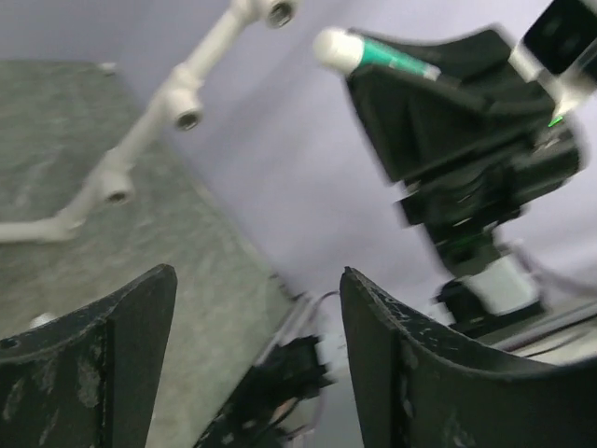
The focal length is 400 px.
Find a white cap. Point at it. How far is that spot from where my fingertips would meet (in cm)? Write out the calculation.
Where the fingertips would meet: pixel (257, 274), depth ≈ 14.9 cm
White cap: pixel (337, 44), depth ≈ 18.6 cm
Ahead = object depth − fingertip depth = 18.6 − 14.9 = 3.7 cm
Right of the fingertips ≈ 3.5 cm
Down from the fingertips ≈ -10.2 cm
Total distance = √(ahead² + right² + down²) = √(3.7² + 3.5² + (-10.2)²) = 11.4 cm
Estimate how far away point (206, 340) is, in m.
0.686
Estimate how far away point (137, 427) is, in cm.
10.7
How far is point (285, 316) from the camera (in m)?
0.877
